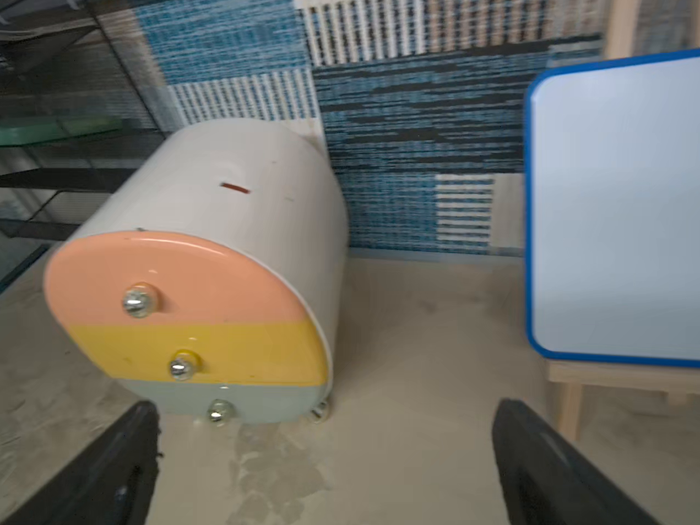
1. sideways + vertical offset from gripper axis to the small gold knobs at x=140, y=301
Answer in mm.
134 to the left, 82 down
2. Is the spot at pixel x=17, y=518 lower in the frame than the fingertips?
yes
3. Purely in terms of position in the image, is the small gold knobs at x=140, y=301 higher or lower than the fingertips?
higher
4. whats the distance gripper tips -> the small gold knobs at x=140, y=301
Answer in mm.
214
